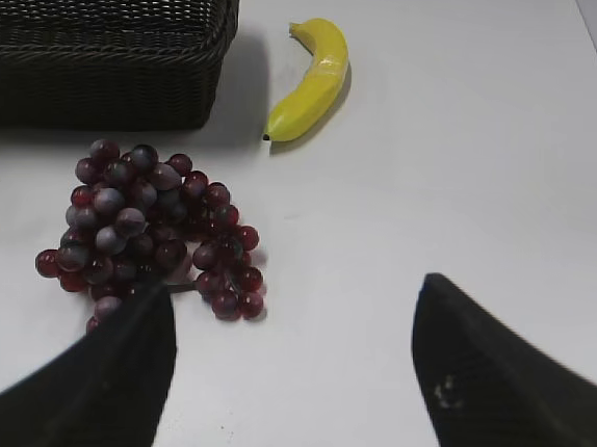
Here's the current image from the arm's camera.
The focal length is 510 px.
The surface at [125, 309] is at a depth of 102 mm.
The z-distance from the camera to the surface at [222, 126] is 473 mm.
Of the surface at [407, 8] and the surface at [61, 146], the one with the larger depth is the surface at [407, 8].
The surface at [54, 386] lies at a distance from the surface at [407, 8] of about 604 mm.
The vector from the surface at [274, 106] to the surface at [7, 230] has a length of 250 mm.
